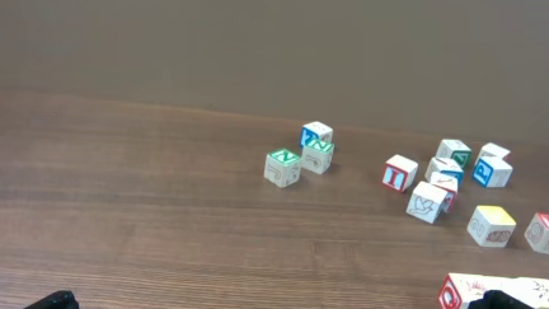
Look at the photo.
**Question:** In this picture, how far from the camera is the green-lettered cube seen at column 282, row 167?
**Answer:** about 44.9 cm

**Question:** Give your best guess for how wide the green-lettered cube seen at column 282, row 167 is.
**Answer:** about 4.0 cm

